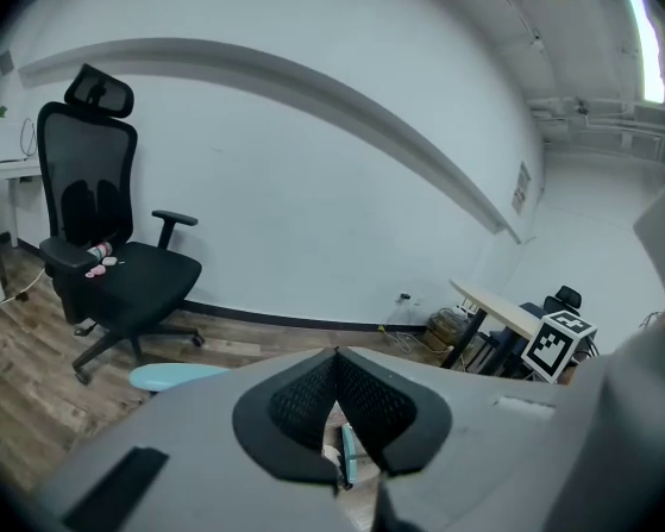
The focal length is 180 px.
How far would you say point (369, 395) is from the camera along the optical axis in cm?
7.9

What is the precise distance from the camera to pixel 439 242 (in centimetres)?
140.4

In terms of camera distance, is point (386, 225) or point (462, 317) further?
point (462, 317)

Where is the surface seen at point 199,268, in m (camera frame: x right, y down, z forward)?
(-0.629, 0.017, 0.744)

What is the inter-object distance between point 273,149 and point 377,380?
103.9 centimetres

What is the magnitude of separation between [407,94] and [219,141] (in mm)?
1053

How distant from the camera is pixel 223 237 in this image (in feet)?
3.00

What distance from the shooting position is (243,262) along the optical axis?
1004 mm

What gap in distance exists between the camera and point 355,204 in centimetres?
105.9

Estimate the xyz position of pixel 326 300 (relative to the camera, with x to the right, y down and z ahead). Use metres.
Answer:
(-0.043, 0.249, 1.285)

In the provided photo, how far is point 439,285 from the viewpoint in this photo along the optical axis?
163.0 centimetres

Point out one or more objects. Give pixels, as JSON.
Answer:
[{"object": "handle", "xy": [177, 375]}]

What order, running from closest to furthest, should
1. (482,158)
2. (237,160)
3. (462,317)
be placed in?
(237,160)
(482,158)
(462,317)

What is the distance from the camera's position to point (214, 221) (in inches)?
34.12

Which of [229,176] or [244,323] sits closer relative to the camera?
[229,176]

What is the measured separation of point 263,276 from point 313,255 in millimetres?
337

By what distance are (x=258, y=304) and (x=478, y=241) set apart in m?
2.16

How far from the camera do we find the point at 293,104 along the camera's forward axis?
2.402ft
